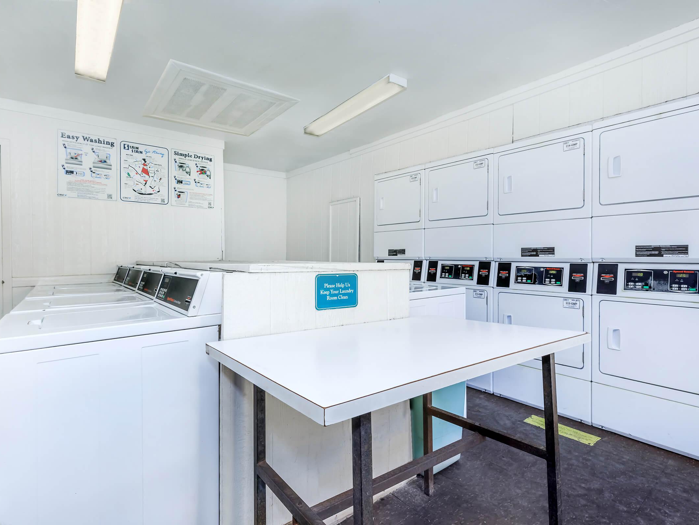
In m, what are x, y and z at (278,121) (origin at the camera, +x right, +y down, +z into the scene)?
(-0.78, -1.54, 3.95)

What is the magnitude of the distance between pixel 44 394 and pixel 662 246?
3.05m

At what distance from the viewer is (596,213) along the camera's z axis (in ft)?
8.02

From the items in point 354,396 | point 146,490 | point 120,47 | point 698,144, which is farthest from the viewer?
point 120,47

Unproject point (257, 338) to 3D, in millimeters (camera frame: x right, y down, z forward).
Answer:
(-333, 275, 1307)

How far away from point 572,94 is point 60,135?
4.71m

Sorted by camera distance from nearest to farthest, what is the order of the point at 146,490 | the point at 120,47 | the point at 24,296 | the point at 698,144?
the point at 146,490
the point at 698,144
the point at 120,47
the point at 24,296

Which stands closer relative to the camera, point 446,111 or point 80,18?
point 80,18

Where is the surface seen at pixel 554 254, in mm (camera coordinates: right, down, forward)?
(1533, -62, 2670)

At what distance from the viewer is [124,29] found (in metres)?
2.37

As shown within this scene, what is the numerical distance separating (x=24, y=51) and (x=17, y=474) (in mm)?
3030

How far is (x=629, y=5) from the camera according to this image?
2155 millimetres

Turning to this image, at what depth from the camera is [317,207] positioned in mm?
5630

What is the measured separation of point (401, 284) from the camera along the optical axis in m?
1.80

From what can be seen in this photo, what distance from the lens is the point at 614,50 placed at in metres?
2.61

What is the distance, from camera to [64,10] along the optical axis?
219 centimetres

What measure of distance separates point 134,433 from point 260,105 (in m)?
2.76

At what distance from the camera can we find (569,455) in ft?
7.04

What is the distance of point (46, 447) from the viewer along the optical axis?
1077 mm

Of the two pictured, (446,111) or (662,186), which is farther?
(446,111)

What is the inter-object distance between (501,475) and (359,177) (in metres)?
3.81

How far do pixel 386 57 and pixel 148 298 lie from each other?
7.62 ft
